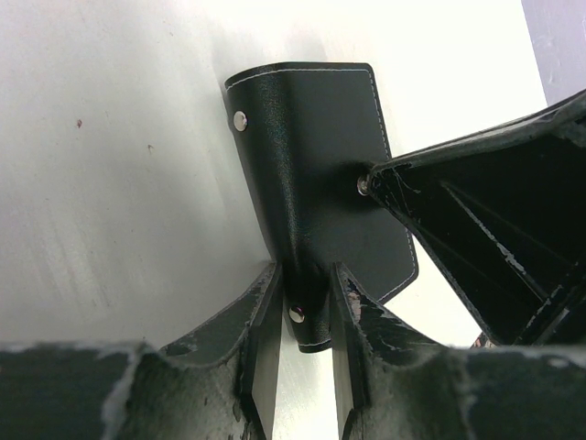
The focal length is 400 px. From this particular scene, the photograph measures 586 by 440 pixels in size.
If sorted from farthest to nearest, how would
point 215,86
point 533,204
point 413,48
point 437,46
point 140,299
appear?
point 437,46, point 413,48, point 215,86, point 140,299, point 533,204

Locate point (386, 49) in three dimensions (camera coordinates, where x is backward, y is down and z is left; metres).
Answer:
(-0.229, -0.100, -0.055)

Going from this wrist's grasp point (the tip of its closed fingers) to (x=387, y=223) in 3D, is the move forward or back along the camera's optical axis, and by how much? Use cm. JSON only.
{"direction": "forward", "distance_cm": 3.0}

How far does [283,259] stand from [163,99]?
0.227ft

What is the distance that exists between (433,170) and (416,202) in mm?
14

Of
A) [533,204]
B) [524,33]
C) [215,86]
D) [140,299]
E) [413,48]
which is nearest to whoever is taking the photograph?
[533,204]

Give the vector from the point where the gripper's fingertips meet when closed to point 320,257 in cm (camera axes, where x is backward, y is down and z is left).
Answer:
(-0.1, -0.5, -0.6)

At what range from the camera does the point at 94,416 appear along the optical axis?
0.100 ft

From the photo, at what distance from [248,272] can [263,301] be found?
0.046 meters

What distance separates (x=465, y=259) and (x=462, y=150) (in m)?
0.035

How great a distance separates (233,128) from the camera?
0.479 ft

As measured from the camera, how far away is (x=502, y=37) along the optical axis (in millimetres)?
358

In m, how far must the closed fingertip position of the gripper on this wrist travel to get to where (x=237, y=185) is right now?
0.041

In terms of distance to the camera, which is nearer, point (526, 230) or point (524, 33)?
point (526, 230)

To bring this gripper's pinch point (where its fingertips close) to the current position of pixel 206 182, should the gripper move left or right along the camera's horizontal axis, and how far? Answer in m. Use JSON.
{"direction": "left", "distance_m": 0.035}

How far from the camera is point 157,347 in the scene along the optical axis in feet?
0.404

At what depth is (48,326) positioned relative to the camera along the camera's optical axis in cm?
10.6

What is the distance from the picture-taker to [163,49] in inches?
5.42

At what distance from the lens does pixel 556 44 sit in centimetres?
45.9

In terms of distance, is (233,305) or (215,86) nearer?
(233,305)

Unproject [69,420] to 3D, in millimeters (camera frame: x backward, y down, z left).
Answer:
(-30, 15, 17)

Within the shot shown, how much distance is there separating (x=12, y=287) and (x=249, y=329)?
6.4 centimetres

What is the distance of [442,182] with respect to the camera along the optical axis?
12.3 centimetres

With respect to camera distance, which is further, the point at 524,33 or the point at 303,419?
the point at 524,33

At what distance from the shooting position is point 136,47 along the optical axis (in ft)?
0.432

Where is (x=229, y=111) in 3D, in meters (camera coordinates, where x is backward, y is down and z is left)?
(-0.147, -0.040, 0.023)

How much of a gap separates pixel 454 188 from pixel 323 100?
64mm
